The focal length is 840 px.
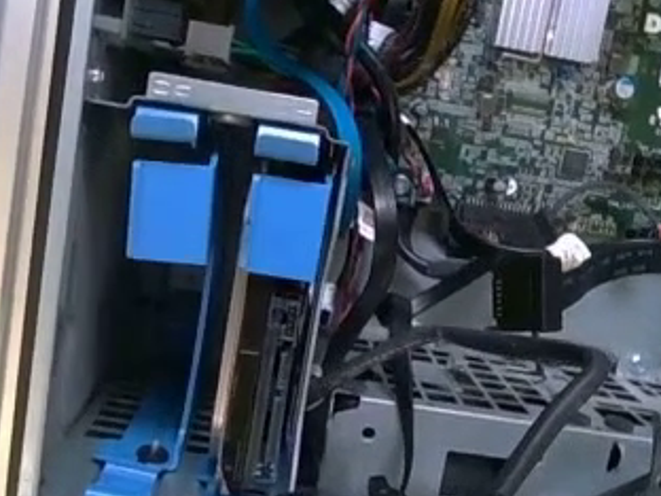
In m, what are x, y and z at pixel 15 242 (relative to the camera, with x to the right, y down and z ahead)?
(-0.140, -0.002, 0.372)

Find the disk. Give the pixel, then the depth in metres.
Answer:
(259, 378), 0.233 metres

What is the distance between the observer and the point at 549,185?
36.1cm

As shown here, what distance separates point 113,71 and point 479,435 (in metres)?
0.173

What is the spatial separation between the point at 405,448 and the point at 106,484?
10.4cm

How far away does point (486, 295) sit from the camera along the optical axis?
1.180 ft

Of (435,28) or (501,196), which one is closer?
(435,28)

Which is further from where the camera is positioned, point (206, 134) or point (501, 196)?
point (501, 196)

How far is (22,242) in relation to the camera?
372 mm

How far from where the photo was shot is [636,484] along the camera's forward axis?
28.3 cm

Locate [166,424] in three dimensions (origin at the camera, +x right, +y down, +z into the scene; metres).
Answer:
(-0.056, 0.061, 0.285)

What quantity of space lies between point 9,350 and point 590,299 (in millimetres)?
264

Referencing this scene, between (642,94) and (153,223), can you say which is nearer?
(153,223)

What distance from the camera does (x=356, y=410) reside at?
29.0 cm

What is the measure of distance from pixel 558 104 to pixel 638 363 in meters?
0.128

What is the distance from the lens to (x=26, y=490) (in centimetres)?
21.7

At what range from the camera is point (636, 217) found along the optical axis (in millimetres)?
366

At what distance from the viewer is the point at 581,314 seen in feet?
1.229
